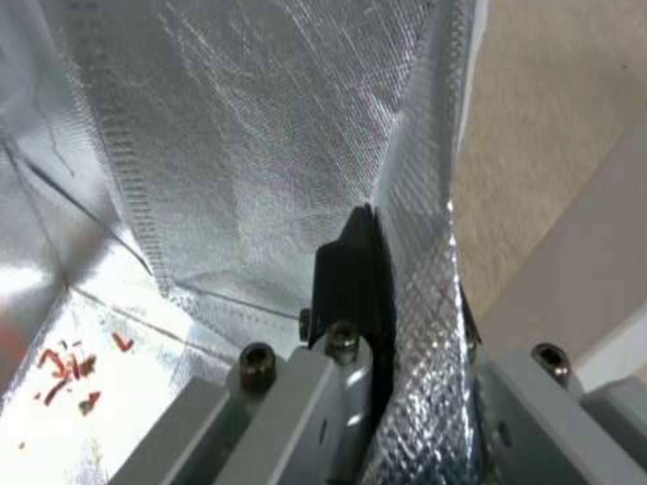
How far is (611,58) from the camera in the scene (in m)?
0.62

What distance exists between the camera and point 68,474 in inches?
10.68

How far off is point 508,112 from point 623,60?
278 mm

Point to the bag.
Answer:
(417,251)

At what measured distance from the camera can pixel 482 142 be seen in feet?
1.55

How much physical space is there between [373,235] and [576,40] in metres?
0.66

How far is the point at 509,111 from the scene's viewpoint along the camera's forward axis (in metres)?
0.51

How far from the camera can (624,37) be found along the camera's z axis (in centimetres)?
65.6

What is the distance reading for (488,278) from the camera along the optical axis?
1.250ft

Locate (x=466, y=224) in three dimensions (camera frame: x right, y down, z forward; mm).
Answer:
(140, -13, 410)

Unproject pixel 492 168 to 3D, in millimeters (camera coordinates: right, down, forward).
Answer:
(185, -60, 455)

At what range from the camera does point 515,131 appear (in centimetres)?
49.2

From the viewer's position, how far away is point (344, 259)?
0.380 ft
